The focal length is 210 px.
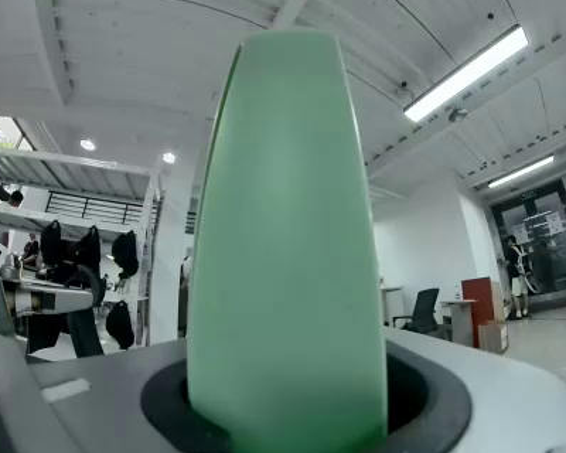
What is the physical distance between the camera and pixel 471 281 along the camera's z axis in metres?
2.316

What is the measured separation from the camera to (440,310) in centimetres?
250.7

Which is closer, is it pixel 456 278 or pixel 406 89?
pixel 406 89

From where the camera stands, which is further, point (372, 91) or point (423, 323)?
point (423, 323)

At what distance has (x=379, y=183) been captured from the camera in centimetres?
319.5

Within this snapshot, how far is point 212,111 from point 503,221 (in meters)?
6.039

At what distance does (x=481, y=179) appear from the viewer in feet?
9.315

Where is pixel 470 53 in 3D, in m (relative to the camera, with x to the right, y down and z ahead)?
(1.608, -1.519, 1.114)

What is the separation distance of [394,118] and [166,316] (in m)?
2.941

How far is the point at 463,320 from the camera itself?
2.181 metres

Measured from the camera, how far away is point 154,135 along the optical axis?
79.46 inches

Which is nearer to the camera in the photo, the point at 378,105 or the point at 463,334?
the point at 378,105

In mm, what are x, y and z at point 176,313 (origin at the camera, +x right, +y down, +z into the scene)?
(-859, 695, 1593)

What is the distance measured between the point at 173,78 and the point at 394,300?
407.0 cm

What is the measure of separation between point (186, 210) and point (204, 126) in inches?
38.33

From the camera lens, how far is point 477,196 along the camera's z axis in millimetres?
3299

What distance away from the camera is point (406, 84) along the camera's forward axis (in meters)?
1.590
